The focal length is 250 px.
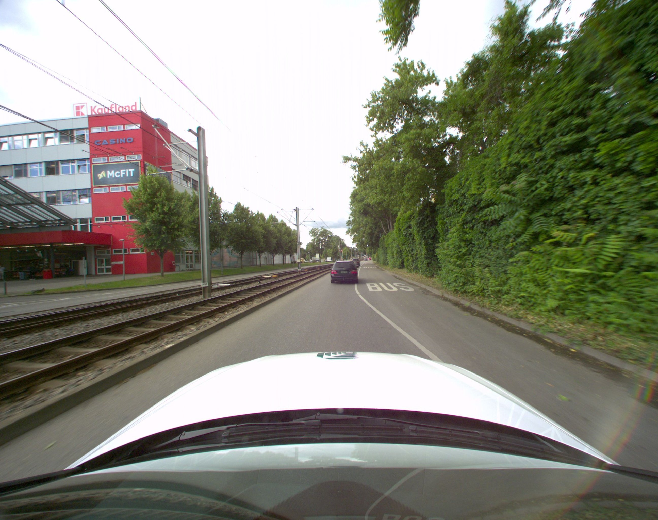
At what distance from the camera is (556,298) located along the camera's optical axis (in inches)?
188

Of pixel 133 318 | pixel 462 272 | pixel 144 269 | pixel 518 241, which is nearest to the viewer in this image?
pixel 518 241

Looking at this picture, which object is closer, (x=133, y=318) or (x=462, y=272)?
(x=133, y=318)

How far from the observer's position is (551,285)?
474cm

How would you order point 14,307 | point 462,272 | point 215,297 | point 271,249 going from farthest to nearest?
point 271,249 → point 14,307 → point 215,297 → point 462,272

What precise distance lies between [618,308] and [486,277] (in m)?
3.49

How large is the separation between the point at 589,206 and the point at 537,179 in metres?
1.25

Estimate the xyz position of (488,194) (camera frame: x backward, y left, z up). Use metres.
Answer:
(-6.46, -4.08, 1.65)

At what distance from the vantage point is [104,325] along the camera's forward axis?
6313mm

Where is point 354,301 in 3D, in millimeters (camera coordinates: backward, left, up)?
(-8871, -763, -1516)

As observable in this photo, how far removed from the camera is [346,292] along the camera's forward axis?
1116 cm

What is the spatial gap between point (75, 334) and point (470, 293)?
34.9 ft

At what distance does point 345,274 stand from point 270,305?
6.94 m

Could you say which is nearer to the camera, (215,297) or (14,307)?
(215,297)

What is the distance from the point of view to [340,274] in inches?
573

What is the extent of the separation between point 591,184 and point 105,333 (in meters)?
10.0

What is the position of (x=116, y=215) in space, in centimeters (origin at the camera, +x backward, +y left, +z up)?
(-3418, 3012, 584)

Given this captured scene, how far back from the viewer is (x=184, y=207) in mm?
27566

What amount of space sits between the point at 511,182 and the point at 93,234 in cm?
4399

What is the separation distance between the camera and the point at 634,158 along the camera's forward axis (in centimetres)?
345

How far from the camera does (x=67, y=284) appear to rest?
22.8 m

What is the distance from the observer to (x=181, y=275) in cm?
3159

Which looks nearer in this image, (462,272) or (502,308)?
(502,308)
